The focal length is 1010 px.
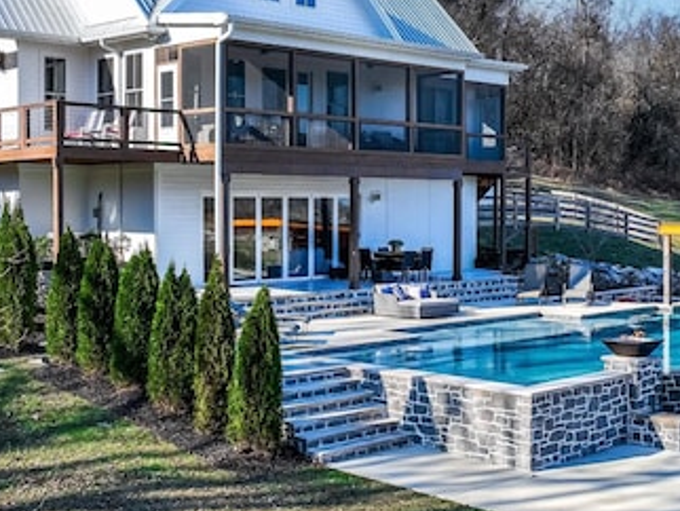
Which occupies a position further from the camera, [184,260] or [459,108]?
[459,108]

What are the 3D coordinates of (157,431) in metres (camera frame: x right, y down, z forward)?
(-1.95, 1.89, 11.40)

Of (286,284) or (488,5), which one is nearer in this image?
(286,284)

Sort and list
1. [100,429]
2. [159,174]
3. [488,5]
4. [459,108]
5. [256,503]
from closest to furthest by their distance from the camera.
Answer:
[256,503]
[100,429]
[159,174]
[459,108]
[488,5]

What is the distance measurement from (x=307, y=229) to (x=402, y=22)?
5.91 meters

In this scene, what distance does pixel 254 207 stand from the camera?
67.1ft

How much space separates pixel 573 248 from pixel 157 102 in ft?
42.5

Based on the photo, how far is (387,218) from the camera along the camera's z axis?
2258 cm

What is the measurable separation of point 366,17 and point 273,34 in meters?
3.68

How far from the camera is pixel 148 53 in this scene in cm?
2009

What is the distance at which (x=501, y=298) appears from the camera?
73.6 feet

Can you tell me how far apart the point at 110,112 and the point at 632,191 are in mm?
26374

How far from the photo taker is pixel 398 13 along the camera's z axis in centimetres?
2405

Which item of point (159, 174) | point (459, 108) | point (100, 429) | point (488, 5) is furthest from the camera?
point (488, 5)

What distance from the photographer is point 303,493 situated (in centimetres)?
962

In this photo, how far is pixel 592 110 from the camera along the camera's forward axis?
4120 cm

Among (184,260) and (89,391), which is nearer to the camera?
(89,391)

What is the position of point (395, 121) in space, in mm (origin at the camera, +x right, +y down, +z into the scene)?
(1189, -2854, 21472)

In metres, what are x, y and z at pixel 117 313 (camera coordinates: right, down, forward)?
(-2.74, 0.71, 13.13)

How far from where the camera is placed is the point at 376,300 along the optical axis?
19.2 metres

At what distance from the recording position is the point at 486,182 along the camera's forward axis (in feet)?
84.5

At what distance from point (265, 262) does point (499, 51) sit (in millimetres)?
23807

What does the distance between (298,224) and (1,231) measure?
21.9ft
